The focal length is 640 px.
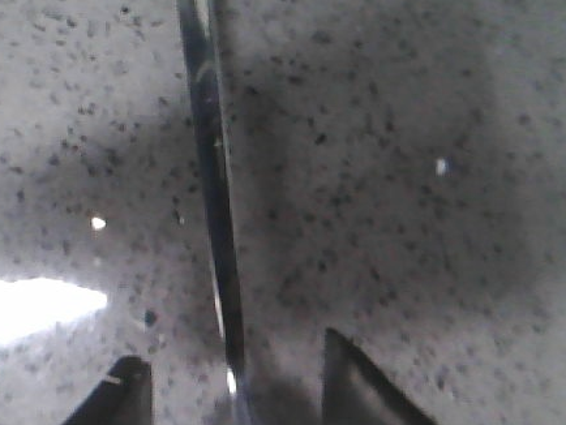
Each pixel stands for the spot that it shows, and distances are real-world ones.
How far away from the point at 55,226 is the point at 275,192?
4.9 cm

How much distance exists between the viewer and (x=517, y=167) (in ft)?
0.487

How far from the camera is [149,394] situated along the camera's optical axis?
10.8cm

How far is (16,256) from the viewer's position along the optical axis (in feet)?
0.451

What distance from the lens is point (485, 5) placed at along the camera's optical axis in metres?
0.140

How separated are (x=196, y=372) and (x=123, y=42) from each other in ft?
0.248

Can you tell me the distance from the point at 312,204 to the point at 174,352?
0.047 m

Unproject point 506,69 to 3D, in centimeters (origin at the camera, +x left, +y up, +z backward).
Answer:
(-4.8, 3.1, -14.4)

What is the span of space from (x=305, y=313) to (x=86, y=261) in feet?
0.168

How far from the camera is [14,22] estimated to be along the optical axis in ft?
0.420

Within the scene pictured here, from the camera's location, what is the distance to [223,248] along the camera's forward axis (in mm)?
143

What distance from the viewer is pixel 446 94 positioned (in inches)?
5.63

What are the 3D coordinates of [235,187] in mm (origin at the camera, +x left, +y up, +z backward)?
(10, 6, -141)

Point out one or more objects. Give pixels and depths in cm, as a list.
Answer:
- long-handled spoon (206, 161): 13.8 cm

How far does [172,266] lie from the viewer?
143mm
